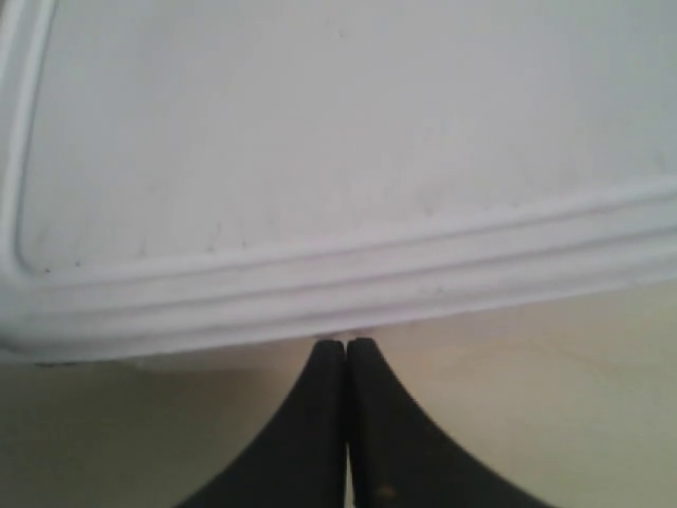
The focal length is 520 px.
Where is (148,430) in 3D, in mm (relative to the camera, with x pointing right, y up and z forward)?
(-60, -62, 167)

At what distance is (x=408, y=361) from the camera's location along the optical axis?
0.161 metres

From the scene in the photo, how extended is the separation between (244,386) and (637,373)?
0.116m

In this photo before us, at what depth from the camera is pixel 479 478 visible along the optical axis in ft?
0.215

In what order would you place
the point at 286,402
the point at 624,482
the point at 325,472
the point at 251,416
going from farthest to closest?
the point at 251,416 → the point at 624,482 → the point at 286,402 → the point at 325,472

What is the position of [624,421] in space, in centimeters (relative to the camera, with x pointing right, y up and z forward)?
(7.9, -5.2, 14.5)

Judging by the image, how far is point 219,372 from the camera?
0.559ft

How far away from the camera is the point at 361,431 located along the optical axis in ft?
0.276

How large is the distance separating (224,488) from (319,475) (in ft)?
0.039

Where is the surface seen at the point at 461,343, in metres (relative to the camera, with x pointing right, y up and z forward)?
(0.038, -0.033, 0.160)

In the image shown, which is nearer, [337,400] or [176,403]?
[337,400]

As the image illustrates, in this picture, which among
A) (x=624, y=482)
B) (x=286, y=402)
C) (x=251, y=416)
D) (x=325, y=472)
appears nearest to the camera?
(x=325, y=472)

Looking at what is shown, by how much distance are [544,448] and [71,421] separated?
14.7 cm

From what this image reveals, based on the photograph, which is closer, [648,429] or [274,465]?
[274,465]

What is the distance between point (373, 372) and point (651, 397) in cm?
9.6

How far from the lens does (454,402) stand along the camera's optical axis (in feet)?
0.507

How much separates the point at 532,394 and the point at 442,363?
0.087ft

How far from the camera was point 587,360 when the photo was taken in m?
0.153

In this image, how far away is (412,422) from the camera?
0.081 m

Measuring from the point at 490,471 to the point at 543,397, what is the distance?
9.3 centimetres

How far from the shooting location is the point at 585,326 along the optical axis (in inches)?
6.17

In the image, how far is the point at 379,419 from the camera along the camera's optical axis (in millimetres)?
82

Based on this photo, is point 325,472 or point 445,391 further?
point 445,391
